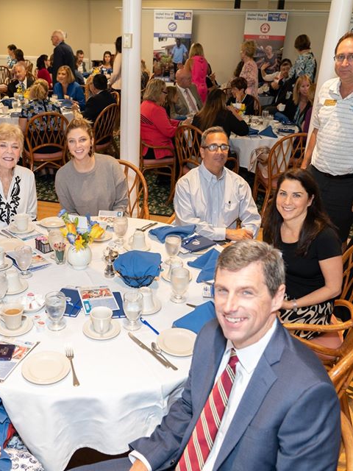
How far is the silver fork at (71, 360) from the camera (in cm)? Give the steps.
Edges: (68, 347), (75, 386)
Actual size across the view ≈ 15.0 cm
Size in pixels = √((75 - 68)² + (386 - 347)²) = 40 px
Focal length ≈ 460 px
Distance from the camera = focal length · actual size / size in pixels = 460 · 15.0 / 40 = 172.5 cm
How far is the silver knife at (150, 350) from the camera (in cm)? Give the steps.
Edges: (128, 332), (171, 367)
Actual size across the view ≈ 21.1 cm
Size in pixels = √((171 - 128)² + (367 - 332)²) = 55 px
Distance from the camera = focal length · actual size / size in pixels = 460 · 21.1 / 55 = 176.5 cm
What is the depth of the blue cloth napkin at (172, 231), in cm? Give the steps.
Edges: (149, 234), (195, 228)
Actual size across the view ≈ 27.9 cm
Size in pixels = √((195 - 149)² + (234 - 228)²) = 46 px
Distance from the camera = focal length · actual size / size in pixels = 460 · 27.9 / 46 = 279.0 cm
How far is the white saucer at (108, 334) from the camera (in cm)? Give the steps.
Edges: (82, 330), (121, 329)
Actual size across the view ≈ 15.6 cm
Size in pixels = √((121 - 82)² + (330 - 329)²) = 39 px
Distance from the camera = focal length · actual size / size in pixels = 460 · 15.6 / 39 = 184.0 cm
